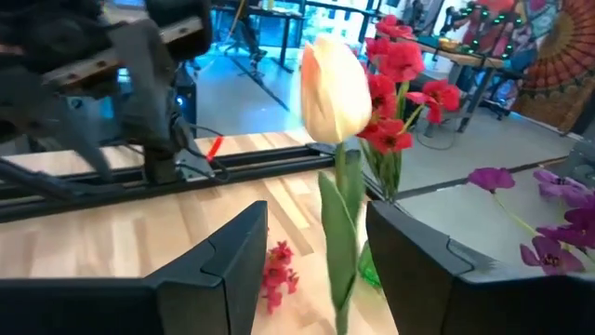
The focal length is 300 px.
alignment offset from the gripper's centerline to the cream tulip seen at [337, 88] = right by 0.6 centimeters and up by 4.1 centimeters
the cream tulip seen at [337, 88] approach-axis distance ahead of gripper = 3.1 centimeters
